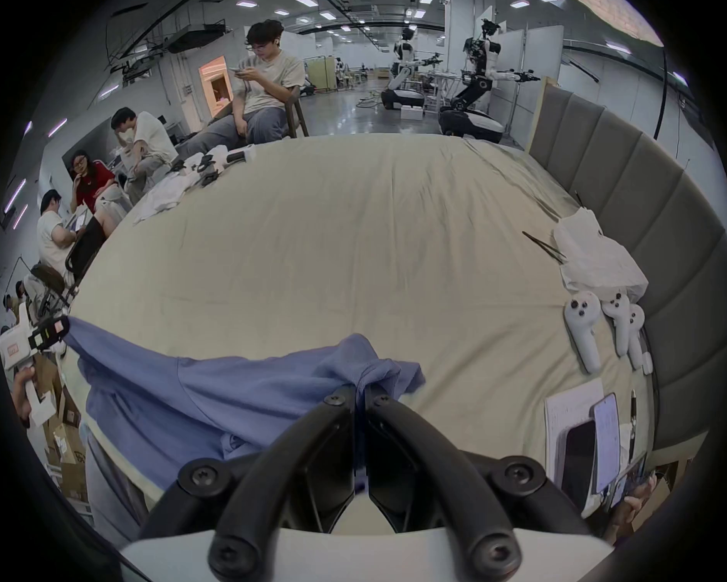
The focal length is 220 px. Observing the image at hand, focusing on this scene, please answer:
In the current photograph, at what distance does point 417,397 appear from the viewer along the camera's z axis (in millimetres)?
228

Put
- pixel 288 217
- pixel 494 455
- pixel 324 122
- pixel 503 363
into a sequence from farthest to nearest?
pixel 324 122, pixel 288 217, pixel 503 363, pixel 494 455

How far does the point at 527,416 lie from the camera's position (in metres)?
0.195

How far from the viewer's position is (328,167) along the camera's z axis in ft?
1.762

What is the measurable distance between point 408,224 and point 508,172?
0.449 meters

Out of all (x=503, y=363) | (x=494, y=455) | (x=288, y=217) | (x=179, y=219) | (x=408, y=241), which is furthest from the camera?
(x=179, y=219)

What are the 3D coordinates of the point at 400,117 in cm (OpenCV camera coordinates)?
(53.2, -252.7, 251.2)

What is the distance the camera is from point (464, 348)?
25.5 cm

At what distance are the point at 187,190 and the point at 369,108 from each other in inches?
150.39

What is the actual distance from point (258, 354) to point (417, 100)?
3920mm

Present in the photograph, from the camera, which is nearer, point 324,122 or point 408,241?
point 408,241

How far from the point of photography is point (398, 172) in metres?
0.497

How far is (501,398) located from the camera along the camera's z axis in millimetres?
215

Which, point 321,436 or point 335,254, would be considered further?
point 335,254

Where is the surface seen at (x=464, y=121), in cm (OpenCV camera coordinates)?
(100.9, -169.9, 160.4)

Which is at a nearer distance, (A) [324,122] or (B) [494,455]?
(B) [494,455]

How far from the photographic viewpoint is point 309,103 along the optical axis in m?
3.846

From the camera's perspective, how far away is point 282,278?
329 mm

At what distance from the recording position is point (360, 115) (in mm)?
2737

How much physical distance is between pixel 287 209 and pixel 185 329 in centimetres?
31.4

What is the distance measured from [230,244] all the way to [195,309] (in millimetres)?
151

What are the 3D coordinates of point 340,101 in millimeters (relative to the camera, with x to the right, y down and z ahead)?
(-518, -4174, 3622)

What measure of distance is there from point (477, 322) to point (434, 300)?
0.226ft
